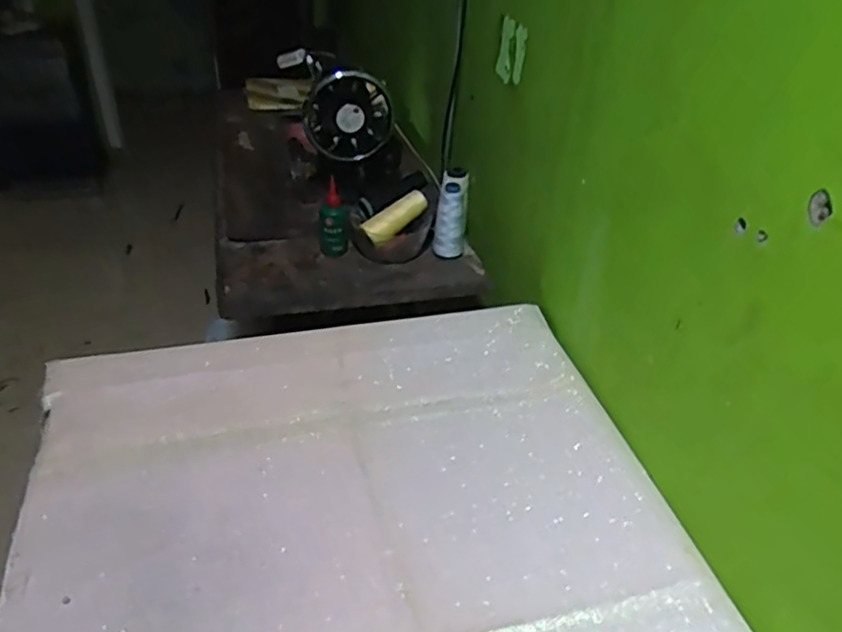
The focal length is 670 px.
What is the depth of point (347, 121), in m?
0.992
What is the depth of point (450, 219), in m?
0.995
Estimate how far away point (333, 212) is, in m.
0.973
